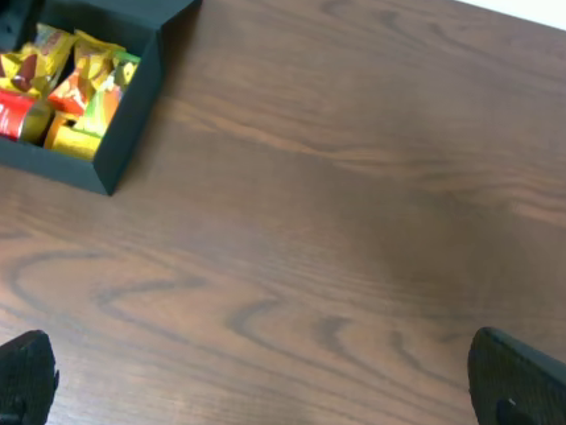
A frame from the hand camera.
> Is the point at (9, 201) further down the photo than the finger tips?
No.
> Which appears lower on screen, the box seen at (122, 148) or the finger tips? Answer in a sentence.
In the photo, the finger tips appear lower than the box seen at (122, 148).
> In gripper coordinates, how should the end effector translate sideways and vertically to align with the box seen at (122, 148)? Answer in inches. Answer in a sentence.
Aligning the claw with the box seen at (122, 148) in the tool frame takes 5.8 in left and 2.6 in down.
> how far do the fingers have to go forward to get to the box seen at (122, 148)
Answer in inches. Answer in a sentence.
Moving straight along its axis, the tool tip reaches the level of the box seen at (122, 148) after 15.0 in.
